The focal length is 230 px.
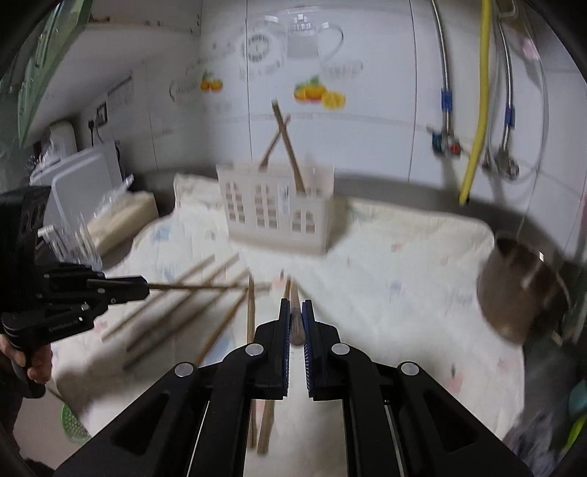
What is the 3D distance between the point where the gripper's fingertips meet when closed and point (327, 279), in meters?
0.208

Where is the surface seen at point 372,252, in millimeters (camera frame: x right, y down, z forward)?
(141, 6, 383)

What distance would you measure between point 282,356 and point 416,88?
0.450 metres

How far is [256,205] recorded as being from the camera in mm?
357

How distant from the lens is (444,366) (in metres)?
0.190

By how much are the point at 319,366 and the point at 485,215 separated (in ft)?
1.574

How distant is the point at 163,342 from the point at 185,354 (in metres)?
0.038

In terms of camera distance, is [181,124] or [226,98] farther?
[181,124]

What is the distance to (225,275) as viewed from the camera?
341mm

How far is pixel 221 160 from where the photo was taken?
48.8cm

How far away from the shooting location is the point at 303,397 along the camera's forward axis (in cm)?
18.4

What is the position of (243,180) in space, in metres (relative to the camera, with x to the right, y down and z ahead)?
(-0.078, -0.108, 0.337)

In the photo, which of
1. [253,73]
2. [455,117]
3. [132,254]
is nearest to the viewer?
[455,117]

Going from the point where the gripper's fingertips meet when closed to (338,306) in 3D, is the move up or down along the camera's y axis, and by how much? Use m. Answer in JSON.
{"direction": "down", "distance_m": 0.038}

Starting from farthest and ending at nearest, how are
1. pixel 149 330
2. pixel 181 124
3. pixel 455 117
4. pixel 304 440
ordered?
pixel 181 124
pixel 455 117
pixel 149 330
pixel 304 440

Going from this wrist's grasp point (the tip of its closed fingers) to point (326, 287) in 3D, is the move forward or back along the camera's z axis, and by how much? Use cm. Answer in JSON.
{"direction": "forward", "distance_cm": 18.8}

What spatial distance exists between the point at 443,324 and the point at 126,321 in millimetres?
441

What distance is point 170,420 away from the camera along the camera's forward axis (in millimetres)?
39

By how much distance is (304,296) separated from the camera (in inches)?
11.92

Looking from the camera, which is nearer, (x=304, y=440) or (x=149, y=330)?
(x=304, y=440)

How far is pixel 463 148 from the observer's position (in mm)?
308

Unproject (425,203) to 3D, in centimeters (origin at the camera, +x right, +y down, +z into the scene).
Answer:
(25.5, -8.7, 37.6)

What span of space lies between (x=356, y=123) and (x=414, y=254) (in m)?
0.265

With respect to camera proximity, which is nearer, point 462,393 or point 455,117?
point 462,393

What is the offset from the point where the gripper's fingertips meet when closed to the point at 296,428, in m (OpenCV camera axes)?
(0.002, 0.125, 0.028)

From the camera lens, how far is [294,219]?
0.349 meters

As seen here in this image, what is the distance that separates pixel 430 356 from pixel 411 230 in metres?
0.255
